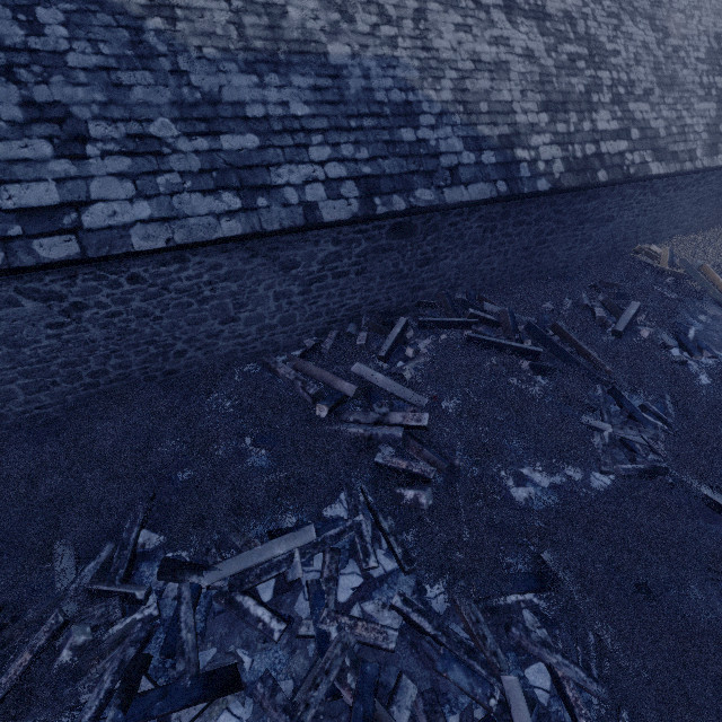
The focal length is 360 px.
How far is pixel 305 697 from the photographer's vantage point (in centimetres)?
372

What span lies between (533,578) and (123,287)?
6.81 metres

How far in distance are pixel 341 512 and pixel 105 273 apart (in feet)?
15.2

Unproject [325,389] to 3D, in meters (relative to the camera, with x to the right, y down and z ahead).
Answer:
(-0.69, 0.56, 6.98)

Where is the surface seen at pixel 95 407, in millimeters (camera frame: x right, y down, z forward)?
(-4240, 747, 5762)

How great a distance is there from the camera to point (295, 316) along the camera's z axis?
22.7 ft

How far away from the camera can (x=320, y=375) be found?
21.7ft

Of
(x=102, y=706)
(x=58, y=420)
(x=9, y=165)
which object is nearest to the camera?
(x=102, y=706)

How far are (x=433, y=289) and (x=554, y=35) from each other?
20.8 ft

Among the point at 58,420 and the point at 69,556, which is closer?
the point at 69,556

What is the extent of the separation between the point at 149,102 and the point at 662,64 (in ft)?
43.0

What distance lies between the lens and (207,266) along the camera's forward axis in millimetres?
5457

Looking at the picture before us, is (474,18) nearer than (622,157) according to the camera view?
Yes

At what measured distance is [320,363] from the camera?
6922 millimetres

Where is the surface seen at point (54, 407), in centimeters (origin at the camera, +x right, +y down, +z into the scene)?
(-491, 75, 579)

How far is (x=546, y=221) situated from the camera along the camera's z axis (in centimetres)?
870

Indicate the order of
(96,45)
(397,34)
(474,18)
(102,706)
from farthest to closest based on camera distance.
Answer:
(474,18) → (397,34) → (96,45) → (102,706)

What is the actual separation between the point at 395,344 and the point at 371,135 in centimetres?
382

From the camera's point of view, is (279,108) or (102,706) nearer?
(102,706)

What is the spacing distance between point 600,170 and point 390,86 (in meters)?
5.47

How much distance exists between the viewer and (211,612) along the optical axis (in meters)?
4.34

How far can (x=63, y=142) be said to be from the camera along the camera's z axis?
444 centimetres

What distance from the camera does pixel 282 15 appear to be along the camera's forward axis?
5633 millimetres
